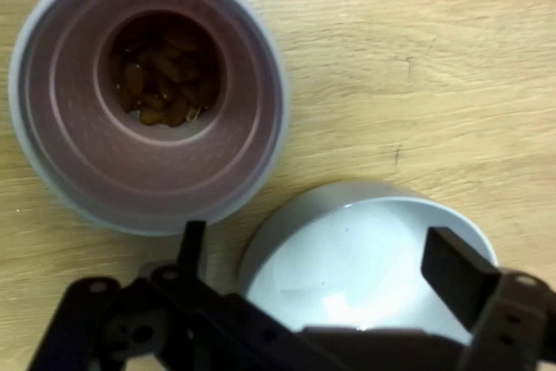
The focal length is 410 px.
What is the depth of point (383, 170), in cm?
28.9
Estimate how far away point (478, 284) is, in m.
0.13
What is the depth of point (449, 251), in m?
0.14
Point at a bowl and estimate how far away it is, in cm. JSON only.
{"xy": [147, 178], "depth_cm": 18.9}
